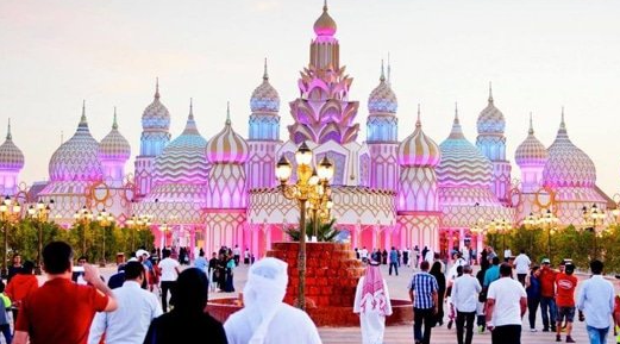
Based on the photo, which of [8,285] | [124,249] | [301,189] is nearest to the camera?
[8,285]

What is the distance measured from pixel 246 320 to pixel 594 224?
38.7 metres

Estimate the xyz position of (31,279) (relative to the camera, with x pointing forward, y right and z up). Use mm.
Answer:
(14186, -3592, -1383)

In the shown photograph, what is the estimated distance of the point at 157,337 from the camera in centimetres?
600

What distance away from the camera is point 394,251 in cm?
5924

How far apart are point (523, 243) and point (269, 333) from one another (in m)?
66.4

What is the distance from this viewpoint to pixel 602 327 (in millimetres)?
13899

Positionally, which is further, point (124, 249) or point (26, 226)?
point (124, 249)

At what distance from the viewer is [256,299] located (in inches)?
237

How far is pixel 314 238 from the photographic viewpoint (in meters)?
28.4

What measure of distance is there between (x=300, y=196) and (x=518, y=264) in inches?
323

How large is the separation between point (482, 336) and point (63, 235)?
43.7 meters

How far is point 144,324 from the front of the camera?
30.0 feet

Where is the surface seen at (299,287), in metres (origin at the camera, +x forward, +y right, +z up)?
(21.27, -0.21, -2.24)

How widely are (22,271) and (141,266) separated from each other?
311 inches

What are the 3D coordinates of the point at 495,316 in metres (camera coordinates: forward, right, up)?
(14.29, 2.43, -1.88)

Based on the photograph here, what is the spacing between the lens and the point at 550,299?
23.4 meters

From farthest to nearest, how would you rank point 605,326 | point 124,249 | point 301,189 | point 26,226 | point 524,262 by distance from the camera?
point 124,249, point 26,226, point 524,262, point 301,189, point 605,326

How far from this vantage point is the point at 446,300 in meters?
25.1

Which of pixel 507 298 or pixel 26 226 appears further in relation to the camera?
pixel 26 226

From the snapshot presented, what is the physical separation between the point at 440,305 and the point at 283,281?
17356mm

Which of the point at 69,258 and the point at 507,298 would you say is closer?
the point at 69,258

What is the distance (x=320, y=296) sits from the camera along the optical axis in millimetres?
23998
